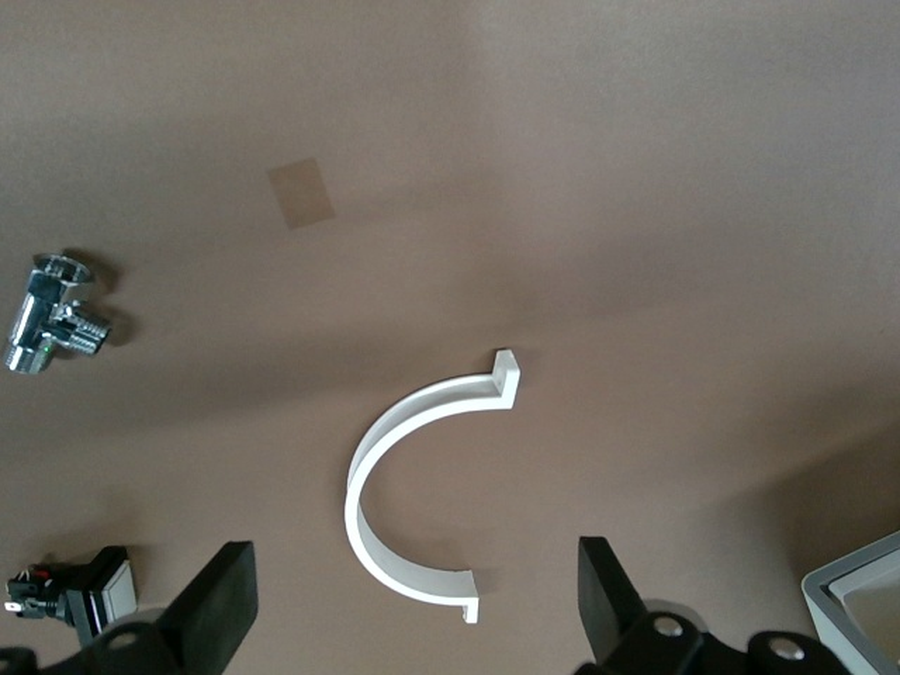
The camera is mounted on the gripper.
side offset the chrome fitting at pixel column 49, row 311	177 millimetres left
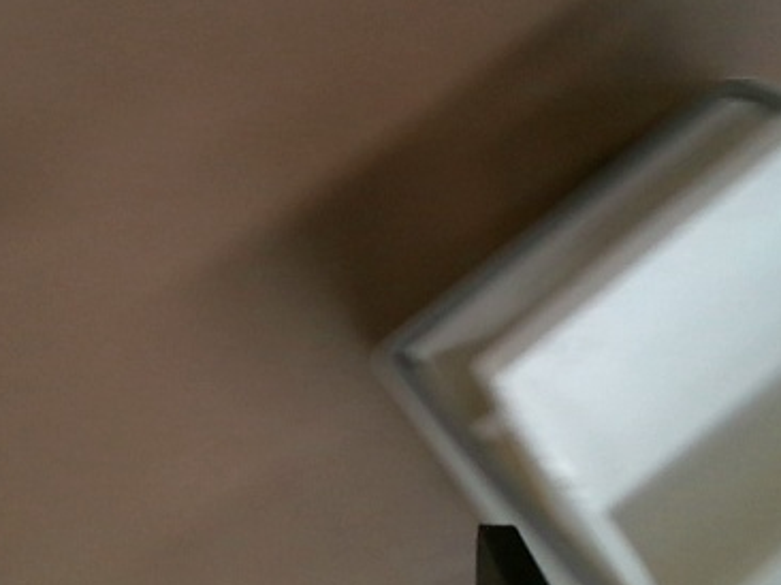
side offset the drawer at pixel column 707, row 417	205 millimetres right
